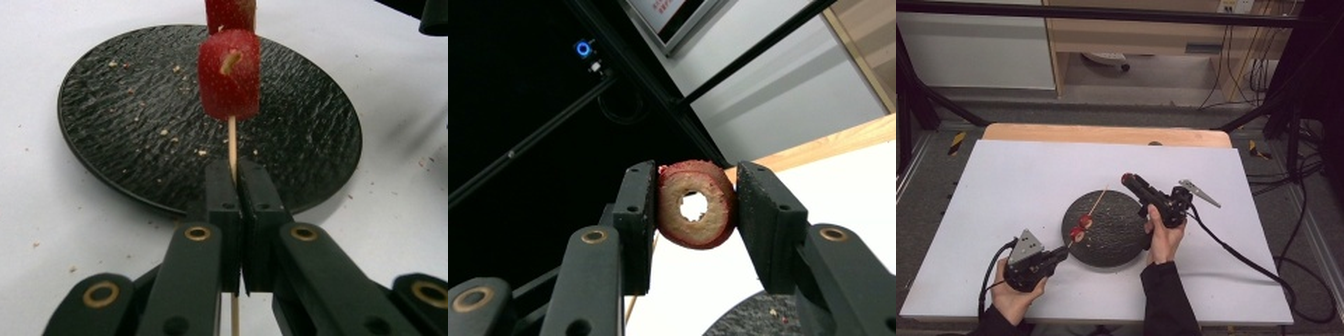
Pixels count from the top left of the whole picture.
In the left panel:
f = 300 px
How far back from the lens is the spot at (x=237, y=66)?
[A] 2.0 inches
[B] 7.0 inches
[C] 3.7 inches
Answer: C
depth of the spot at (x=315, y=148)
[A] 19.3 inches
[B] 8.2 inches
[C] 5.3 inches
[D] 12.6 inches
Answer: B
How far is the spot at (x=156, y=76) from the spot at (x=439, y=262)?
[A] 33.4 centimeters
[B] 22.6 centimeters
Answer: B
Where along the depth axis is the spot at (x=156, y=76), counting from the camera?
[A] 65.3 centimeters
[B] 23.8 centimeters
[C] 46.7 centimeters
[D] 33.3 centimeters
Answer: B
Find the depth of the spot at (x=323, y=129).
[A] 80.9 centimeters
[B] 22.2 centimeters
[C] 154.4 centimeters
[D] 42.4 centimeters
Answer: B
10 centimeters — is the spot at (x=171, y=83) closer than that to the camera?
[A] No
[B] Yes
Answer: A
